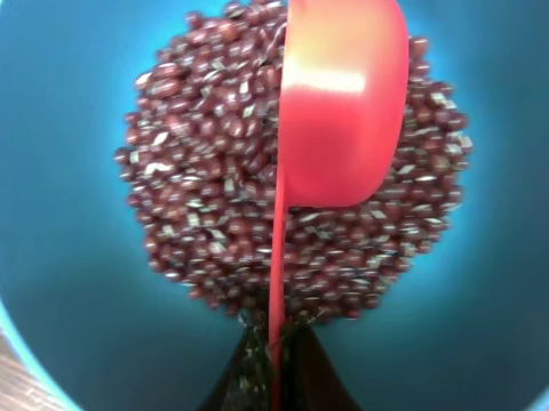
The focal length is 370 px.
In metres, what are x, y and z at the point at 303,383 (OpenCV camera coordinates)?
(0.005, 0.030, 0.063)

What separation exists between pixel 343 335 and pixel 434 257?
1.78 inches

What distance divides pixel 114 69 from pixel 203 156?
0.044 metres

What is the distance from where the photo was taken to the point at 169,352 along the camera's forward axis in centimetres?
12.4

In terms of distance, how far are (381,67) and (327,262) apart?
7.5 cm

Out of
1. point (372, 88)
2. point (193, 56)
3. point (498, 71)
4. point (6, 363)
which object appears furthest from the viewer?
point (6, 363)

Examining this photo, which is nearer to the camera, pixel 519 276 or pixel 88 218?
pixel 519 276

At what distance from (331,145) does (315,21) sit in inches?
1.22

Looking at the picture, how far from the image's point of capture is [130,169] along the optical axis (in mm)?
139

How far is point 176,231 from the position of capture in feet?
0.455

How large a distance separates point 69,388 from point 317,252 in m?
0.086

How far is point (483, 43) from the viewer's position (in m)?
0.113

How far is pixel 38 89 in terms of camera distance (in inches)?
4.42

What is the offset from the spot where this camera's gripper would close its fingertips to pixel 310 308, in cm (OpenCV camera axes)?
(1.0, 0.6, 4.9)

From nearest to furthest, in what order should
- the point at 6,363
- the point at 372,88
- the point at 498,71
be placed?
the point at 372,88 → the point at 498,71 → the point at 6,363

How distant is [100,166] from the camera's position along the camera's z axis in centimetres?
13.4

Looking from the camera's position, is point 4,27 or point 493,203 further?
point 493,203

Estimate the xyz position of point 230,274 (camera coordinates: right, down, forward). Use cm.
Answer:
(-1.6, 2.6, 14.2)

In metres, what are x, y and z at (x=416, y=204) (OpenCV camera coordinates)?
(0.053, 0.000, 0.137)

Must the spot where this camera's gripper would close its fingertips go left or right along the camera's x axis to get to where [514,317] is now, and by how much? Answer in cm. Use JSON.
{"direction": "right", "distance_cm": 6.4}

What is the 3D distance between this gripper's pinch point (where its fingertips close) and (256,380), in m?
0.033

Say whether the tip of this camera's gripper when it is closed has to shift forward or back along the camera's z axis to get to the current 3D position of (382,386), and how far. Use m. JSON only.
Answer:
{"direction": "forward", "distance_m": 0.019}

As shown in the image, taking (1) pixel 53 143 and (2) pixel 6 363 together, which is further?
(2) pixel 6 363

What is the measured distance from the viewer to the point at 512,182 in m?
0.117

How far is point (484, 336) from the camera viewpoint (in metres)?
0.107

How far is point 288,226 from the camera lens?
136 millimetres

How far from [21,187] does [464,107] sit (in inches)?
5.80
